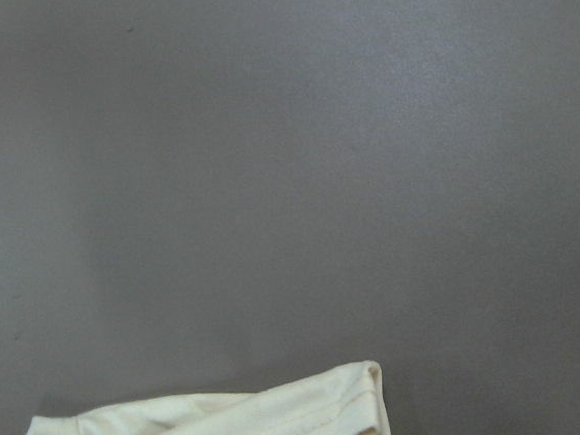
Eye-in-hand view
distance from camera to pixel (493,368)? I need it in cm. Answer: It's 19.0cm away.
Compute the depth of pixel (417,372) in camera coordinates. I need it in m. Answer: Around 0.198m.
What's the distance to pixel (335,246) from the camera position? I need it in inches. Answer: It's about 8.5in away.
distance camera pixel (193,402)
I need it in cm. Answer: 21.2cm.
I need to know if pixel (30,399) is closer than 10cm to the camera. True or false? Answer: false
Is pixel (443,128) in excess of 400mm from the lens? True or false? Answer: false
